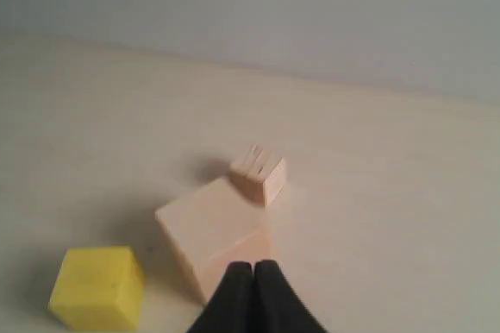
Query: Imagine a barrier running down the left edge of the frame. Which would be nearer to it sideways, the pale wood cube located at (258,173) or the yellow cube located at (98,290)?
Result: the yellow cube
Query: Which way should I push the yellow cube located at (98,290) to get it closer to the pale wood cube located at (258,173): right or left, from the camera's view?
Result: right
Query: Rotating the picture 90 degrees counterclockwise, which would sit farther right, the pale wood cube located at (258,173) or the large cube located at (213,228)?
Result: the large cube
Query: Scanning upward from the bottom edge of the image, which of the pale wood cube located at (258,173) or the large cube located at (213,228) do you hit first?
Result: the large cube
